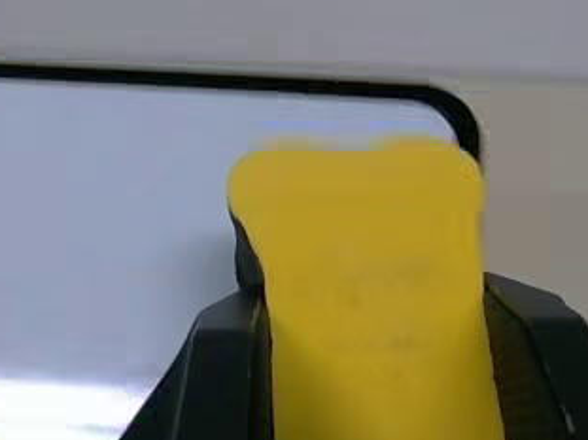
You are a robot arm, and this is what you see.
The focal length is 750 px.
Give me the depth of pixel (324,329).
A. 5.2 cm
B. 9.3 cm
B
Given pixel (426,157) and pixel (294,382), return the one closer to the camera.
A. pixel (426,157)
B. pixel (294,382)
B
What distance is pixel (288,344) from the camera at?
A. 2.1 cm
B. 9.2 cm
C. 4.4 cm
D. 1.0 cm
B
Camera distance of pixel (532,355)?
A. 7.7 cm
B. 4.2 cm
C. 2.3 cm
A
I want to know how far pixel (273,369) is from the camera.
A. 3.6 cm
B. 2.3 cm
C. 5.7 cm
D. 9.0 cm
D
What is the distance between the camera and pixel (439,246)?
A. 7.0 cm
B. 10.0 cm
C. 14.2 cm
B
